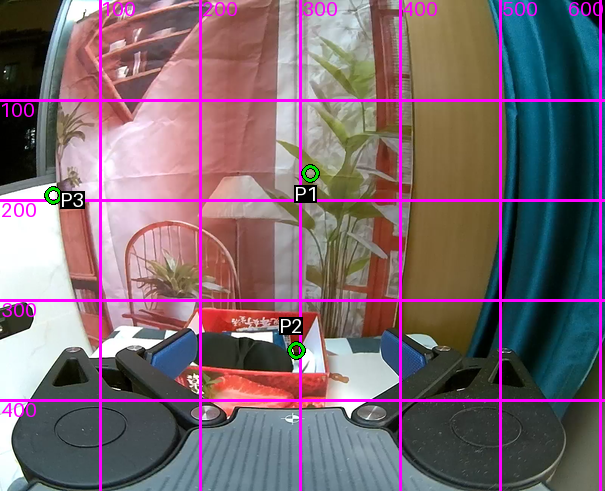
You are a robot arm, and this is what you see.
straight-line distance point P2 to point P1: 48.6 cm.
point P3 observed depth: 89.1 cm.
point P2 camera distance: 70.7 cm.
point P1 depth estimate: 77.3 cm.
